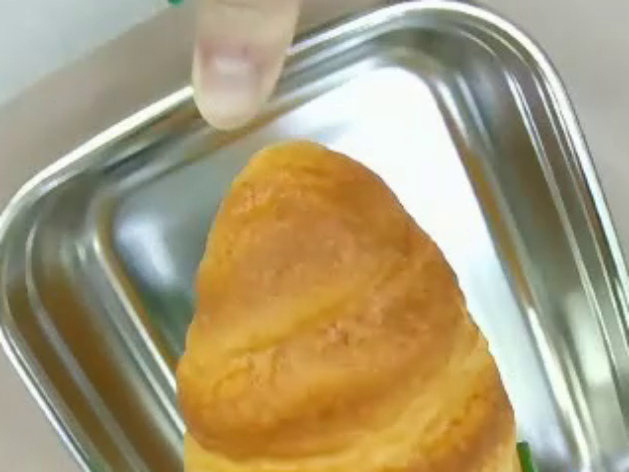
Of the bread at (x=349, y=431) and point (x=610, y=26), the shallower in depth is the bread at (x=349, y=431).
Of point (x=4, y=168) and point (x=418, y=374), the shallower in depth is point (x=418, y=374).
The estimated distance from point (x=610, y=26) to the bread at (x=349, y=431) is 0.145 m.
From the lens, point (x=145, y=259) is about 0.194 m away.
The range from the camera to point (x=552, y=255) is 0.200 m.
